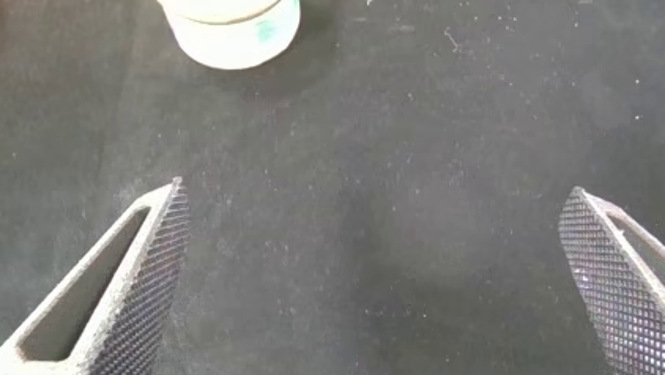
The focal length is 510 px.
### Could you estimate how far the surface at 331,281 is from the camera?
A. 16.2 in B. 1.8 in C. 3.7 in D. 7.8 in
D. 7.8 in

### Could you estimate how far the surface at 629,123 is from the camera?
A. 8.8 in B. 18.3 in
A. 8.8 in

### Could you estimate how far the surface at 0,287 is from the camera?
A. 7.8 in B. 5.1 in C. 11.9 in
A. 7.8 in

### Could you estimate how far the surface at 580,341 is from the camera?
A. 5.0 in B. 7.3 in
B. 7.3 in

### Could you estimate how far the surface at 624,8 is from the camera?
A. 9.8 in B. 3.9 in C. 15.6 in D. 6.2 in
A. 9.8 in

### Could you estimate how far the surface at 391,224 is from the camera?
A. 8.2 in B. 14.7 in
A. 8.2 in

